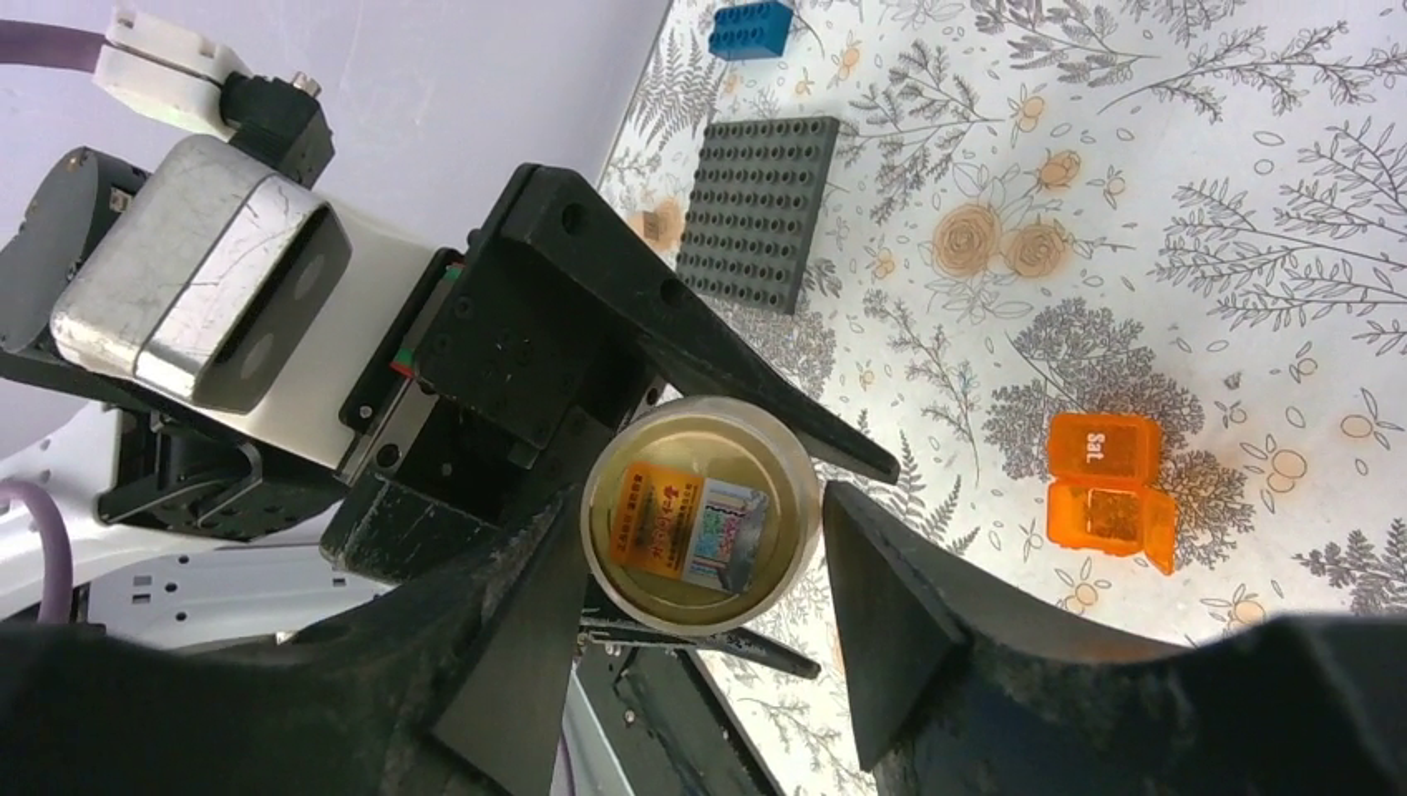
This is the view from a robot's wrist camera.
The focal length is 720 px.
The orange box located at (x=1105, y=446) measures 3 cm across.
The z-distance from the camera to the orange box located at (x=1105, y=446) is 30 cm.
